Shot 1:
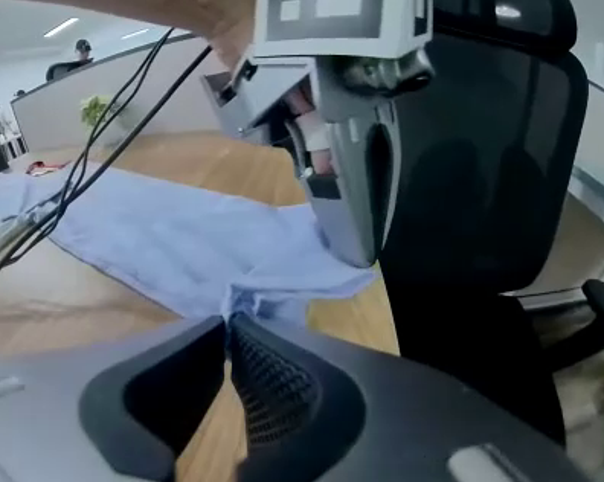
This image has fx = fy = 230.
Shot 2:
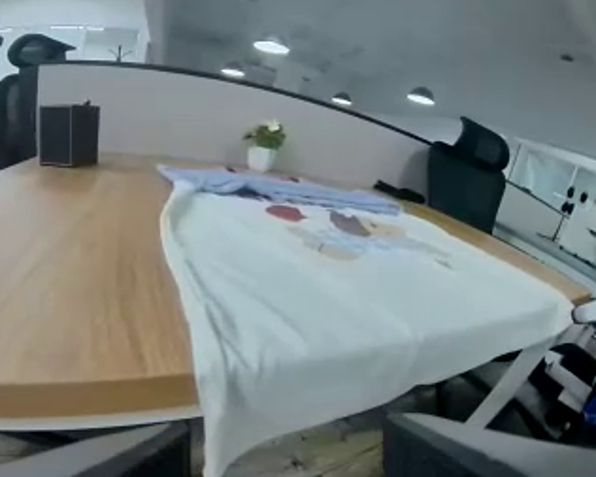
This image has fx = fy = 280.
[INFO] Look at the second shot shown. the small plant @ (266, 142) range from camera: 31 inches
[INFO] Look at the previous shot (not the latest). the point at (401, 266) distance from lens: 21 inches
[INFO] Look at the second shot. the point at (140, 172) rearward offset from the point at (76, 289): 14 inches
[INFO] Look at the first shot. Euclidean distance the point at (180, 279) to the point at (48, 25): 284 inches
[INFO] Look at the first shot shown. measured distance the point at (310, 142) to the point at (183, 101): 22 inches
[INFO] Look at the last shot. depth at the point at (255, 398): 5 inches
